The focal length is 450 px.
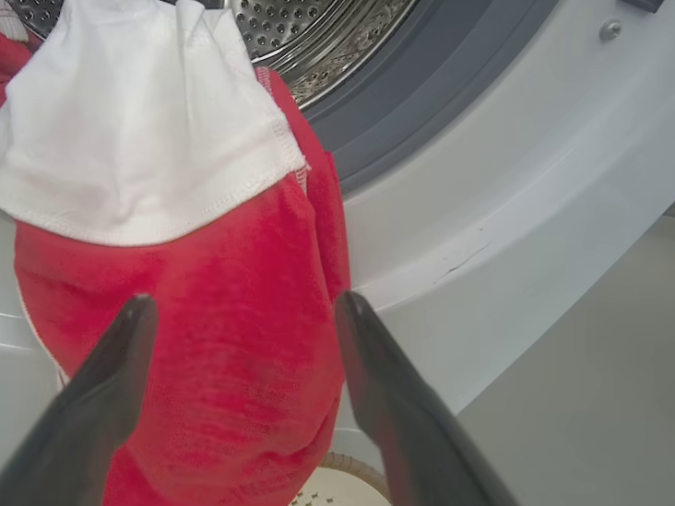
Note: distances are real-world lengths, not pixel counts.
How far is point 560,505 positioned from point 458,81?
0.582m

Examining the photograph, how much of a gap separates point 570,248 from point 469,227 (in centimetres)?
5.6

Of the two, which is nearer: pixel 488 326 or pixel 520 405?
pixel 488 326

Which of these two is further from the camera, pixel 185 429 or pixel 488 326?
pixel 488 326

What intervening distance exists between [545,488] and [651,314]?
571 mm

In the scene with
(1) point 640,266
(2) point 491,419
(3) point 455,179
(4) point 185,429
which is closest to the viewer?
(4) point 185,429

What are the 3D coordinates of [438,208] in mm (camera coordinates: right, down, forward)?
(49, -22, 238)

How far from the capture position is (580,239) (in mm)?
259

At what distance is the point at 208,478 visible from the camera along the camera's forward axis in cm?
18.5

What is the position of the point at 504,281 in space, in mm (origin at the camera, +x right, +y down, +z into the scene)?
(89, 16, 270)

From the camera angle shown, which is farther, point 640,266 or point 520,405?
point 640,266

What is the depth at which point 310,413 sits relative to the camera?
190mm

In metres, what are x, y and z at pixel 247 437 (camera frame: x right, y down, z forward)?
(-0.037, 0.076, 0.184)

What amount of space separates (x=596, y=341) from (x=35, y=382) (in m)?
0.907

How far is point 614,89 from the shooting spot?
0.214m

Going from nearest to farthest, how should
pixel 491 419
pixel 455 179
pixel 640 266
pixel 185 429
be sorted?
pixel 185 429 → pixel 455 179 → pixel 491 419 → pixel 640 266

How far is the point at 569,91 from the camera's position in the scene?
0.210 meters

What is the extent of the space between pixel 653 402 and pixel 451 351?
682mm

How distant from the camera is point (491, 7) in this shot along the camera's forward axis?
0.606ft

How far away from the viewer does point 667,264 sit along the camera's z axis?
1218mm

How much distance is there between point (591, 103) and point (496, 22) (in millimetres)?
62

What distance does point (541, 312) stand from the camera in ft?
0.974

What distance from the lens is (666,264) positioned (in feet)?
3.967
